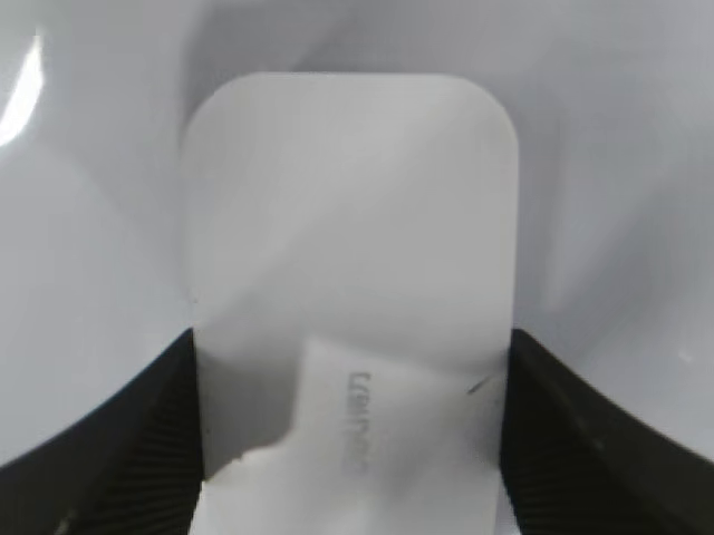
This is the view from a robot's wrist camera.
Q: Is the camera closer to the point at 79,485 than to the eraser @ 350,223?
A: Yes
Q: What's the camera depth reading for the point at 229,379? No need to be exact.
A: 10 cm
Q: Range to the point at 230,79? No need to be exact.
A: 12 cm
